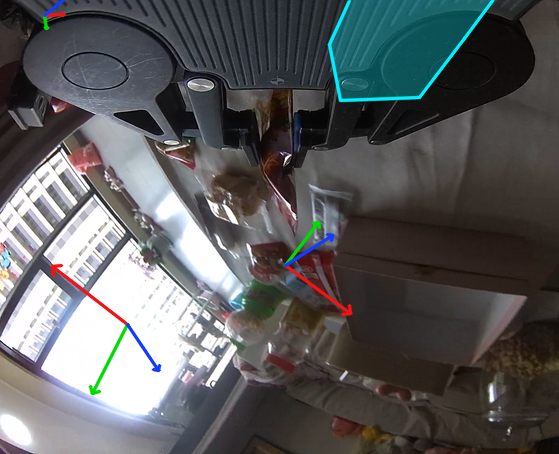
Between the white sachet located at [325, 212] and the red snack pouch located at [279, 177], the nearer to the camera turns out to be the red snack pouch.
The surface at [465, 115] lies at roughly 14 cm from the camera.
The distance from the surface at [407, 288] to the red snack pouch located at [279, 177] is 27 cm.
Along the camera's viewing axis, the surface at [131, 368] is 235 cm out.
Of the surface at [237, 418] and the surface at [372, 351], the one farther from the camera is the surface at [237, 418].
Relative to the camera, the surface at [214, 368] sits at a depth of 320 cm.
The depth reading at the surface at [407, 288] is 32 cm.
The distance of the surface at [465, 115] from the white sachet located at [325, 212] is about 19 cm.
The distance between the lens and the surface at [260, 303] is 54 cm.
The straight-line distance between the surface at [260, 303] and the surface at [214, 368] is 337 cm.
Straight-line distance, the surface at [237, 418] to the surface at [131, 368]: 155 cm.
